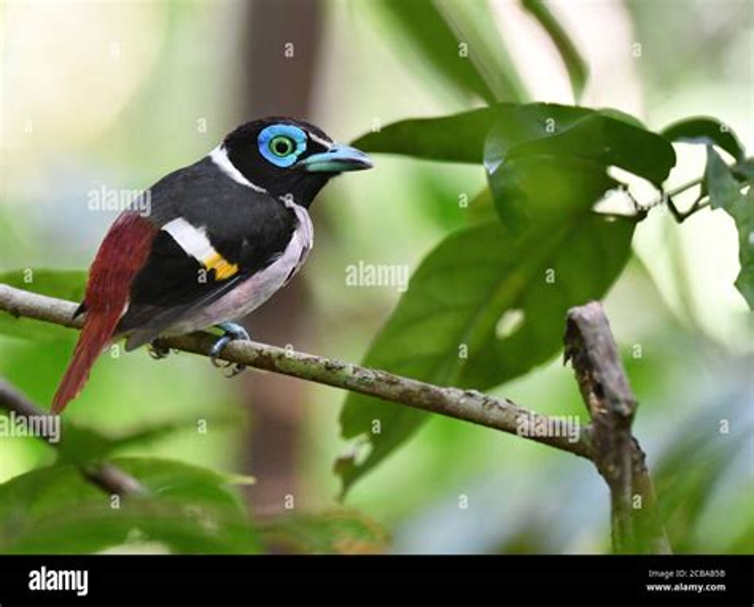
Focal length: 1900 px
Q: Am I right that the bird near (207, 243) is wider than 10 cm? Reply YES or NO.
A: NO
Q: What would the bird near (207, 243) measure tip to tip? In centimeters, please.
A: 14.2 cm
Q: Tell me how far into the scene the green leaf near (476, 312) sits, measured from the camera. In centimeters, please.
A: 68.8 cm
Q: how far is it the bird near (207, 243) to the green leaf near (476, 312)
In centimeters, please.
A: 10.0 cm
